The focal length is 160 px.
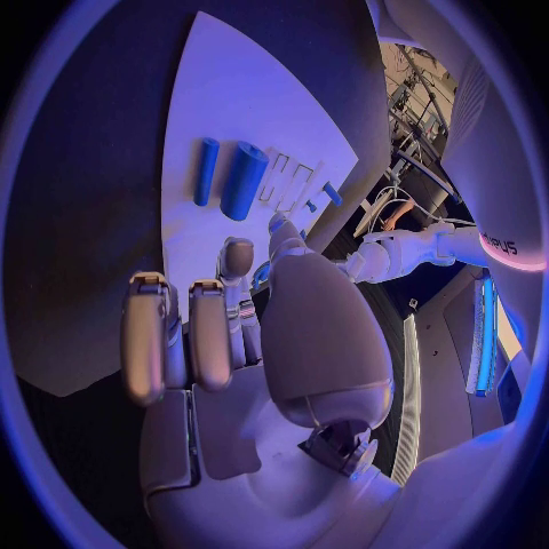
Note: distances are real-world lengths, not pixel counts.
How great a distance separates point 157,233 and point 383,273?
1.623 ft

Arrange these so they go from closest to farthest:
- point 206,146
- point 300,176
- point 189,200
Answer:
point 206,146, point 189,200, point 300,176

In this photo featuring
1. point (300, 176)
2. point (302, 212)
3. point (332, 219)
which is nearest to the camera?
point (300, 176)

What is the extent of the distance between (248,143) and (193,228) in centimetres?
9.5

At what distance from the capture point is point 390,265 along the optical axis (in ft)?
1.170

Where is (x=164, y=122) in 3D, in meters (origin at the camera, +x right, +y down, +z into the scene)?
(-0.076, -0.086, 0.073)

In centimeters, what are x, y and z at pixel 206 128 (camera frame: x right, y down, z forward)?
(-5.0, -9.2, 9.4)

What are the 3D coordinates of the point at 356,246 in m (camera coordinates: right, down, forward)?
(1.351, -0.343, 2.180)

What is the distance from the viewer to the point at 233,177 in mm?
125

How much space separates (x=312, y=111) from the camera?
138 millimetres

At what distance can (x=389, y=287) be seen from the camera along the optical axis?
234.1cm

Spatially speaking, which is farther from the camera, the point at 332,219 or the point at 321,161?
the point at 332,219

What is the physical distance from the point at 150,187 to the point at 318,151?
218mm

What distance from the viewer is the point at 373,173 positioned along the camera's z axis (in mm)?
448

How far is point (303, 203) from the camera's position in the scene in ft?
0.890

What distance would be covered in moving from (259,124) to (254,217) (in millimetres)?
115

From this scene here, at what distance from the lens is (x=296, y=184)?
0.651 feet

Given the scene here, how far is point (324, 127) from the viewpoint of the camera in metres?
0.167

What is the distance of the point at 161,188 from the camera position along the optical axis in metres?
0.103

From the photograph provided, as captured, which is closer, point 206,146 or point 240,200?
point 206,146

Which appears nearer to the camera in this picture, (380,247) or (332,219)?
(380,247)

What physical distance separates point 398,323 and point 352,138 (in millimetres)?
2997

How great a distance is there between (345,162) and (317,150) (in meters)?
0.129
